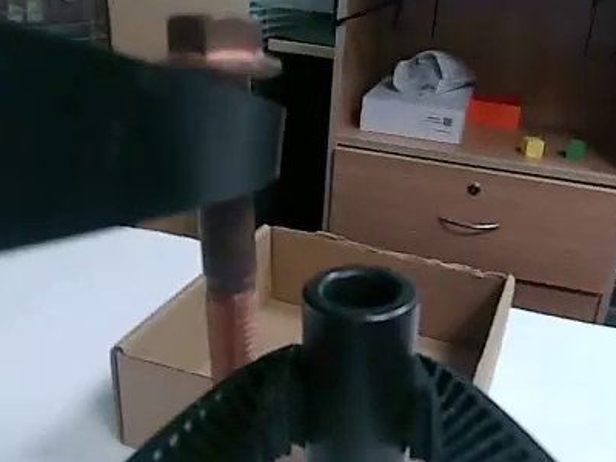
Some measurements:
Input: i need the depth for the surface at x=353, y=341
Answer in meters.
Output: That's 0.117 meters.
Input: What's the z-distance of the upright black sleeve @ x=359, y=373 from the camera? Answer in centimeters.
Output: Maybe 11.9 centimeters.
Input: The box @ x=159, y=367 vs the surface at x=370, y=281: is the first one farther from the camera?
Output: yes
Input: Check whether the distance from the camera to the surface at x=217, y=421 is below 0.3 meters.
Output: yes
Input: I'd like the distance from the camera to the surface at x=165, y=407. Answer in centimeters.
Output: 34.0 centimeters or so.
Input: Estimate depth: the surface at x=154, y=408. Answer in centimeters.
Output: The camera is 34.3 centimeters from the surface at x=154, y=408.
